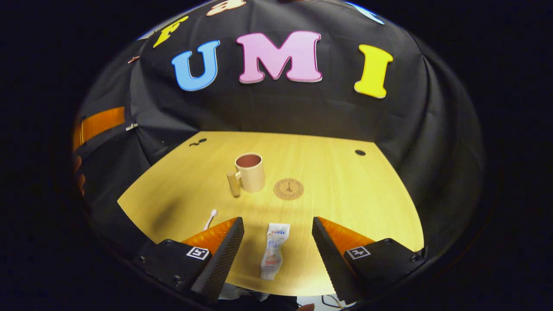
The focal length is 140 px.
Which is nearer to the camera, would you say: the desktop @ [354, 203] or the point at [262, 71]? desktop @ [354, 203]
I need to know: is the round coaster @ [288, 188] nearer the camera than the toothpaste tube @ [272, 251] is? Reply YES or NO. NO.
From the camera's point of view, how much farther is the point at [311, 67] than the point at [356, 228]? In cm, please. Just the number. 18.1
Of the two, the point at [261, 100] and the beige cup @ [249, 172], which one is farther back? point at [261, 100]
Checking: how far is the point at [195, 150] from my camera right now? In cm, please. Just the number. 63.5
